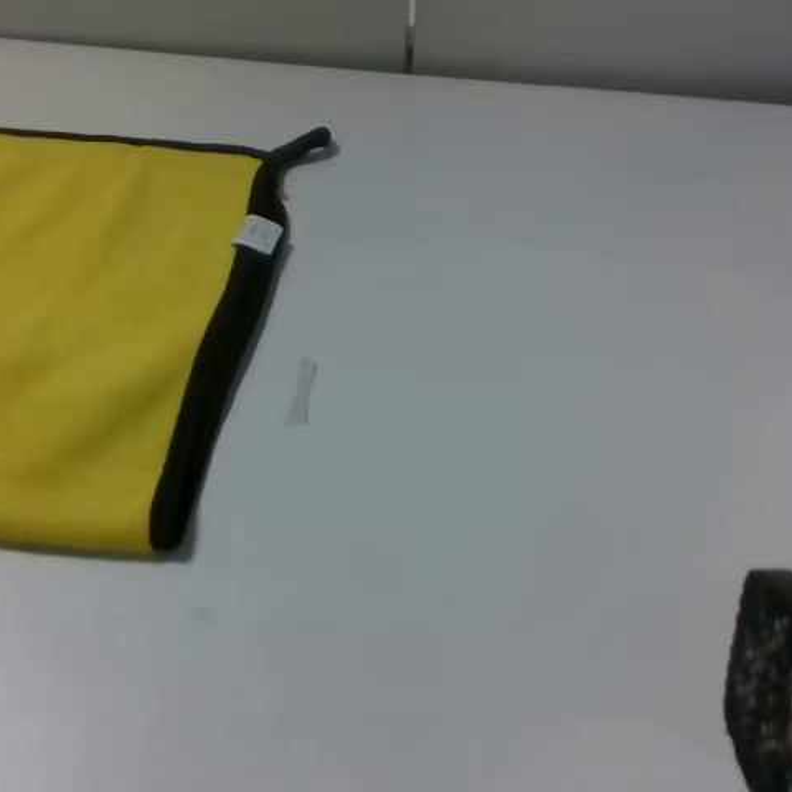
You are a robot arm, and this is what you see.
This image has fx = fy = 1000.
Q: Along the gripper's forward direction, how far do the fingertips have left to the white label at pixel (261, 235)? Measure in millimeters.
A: 412
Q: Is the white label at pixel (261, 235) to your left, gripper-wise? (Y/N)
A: Y
